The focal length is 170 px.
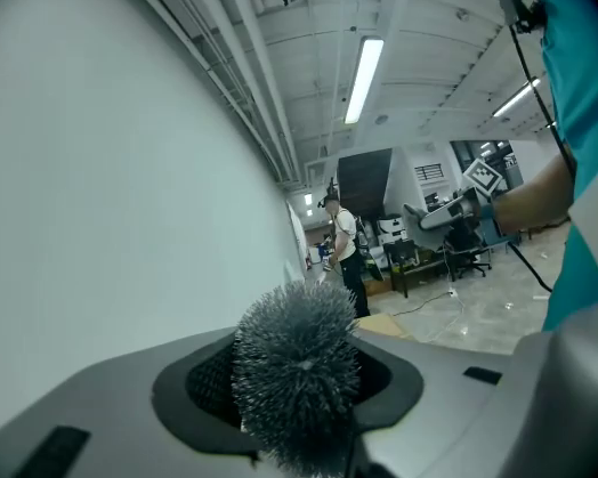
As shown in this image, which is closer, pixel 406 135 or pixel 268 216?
pixel 268 216

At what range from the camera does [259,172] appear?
213.2cm

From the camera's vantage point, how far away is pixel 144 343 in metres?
0.28

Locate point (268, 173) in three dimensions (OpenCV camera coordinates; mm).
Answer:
(-488, -1076, 2721)

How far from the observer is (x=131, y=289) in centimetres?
30.2

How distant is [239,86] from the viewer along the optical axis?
1.17 m

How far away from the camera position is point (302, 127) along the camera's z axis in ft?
7.62

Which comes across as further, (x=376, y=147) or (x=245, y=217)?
(x=376, y=147)

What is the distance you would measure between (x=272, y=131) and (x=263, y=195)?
0.78m

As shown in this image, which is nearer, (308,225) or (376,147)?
(376,147)

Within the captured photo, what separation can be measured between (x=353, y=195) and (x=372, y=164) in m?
0.94

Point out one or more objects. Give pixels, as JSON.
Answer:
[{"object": "toilet brush", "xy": [297, 381]}]

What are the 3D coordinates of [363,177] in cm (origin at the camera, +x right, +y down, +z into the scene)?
(145.6, -138.3, 368.5)

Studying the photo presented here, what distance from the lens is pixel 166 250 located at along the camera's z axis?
1.474 ft

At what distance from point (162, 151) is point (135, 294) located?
529 millimetres

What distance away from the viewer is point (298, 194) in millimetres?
4322

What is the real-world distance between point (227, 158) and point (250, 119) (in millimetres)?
842

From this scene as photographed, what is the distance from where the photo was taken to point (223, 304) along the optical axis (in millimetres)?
678
